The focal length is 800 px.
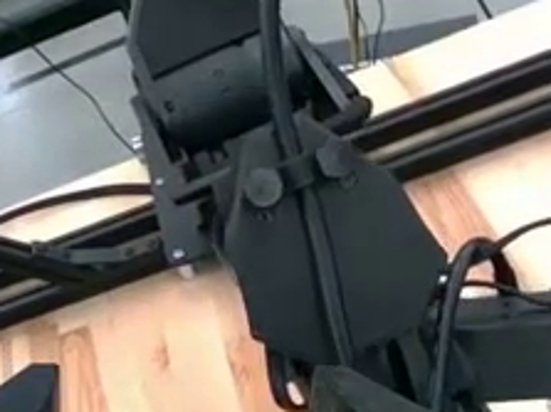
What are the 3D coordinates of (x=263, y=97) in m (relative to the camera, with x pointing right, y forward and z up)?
(-0.006, 0.325, 0.042)

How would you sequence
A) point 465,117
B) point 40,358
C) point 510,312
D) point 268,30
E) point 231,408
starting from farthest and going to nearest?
point 465,117, point 40,358, point 231,408, point 510,312, point 268,30

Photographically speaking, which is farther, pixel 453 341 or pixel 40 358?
pixel 40 358

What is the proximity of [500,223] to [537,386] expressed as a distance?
0.31 meters

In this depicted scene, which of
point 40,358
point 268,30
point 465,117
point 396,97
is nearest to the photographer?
point 268,30

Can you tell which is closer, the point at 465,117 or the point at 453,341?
the point at 453,341

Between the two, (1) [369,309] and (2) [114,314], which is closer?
(1) [369,309]

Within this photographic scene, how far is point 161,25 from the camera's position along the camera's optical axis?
32.7 centimetres

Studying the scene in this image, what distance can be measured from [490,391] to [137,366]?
339 mm

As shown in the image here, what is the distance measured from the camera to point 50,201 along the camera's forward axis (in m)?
0.79

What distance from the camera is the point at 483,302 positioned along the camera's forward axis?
343 mm

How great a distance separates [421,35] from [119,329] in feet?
5.67

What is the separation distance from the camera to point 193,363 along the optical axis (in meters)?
0.59

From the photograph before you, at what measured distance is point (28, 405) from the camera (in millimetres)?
85

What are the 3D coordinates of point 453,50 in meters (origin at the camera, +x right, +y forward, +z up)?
(0.159, 0.806, 0.143)

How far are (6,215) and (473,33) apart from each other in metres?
0.49

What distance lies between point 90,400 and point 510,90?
42.4cm

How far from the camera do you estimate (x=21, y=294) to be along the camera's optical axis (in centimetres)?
68.0

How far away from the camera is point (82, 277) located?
0.66 m

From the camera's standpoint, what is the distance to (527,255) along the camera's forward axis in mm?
595

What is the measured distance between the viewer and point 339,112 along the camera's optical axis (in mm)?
324

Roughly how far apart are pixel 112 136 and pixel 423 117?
177.1 centimetres

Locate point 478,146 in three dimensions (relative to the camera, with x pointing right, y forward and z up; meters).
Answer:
(0.154, 0.683, 0.045)
